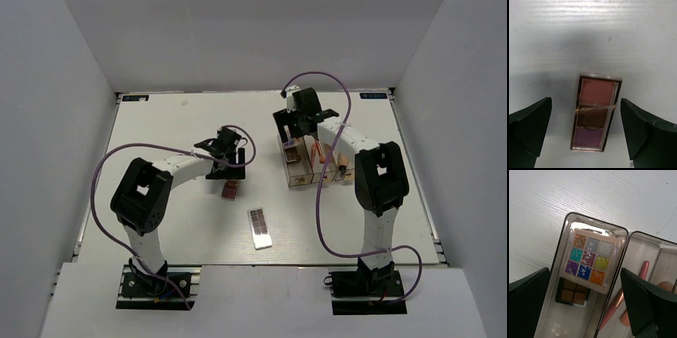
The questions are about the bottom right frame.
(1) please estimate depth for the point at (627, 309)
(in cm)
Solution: 12.5cm
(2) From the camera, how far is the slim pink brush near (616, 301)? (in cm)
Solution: 23.1cm
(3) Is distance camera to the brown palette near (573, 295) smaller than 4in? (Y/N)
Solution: N
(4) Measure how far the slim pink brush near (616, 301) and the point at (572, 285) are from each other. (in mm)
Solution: 81mm
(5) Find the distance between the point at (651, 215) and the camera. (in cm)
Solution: 22.4cm
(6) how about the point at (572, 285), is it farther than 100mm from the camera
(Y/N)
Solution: Y
